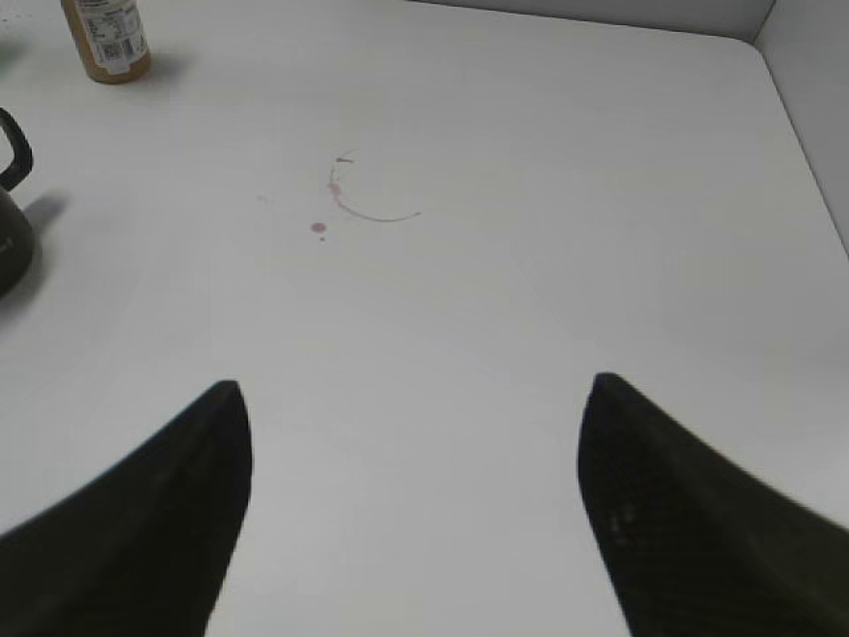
the mug @ [16, 232] left/right from fingers:
22.8 cm to the left.
the mug @ [16, 232] distance along gripper axis:
26.6 cm.
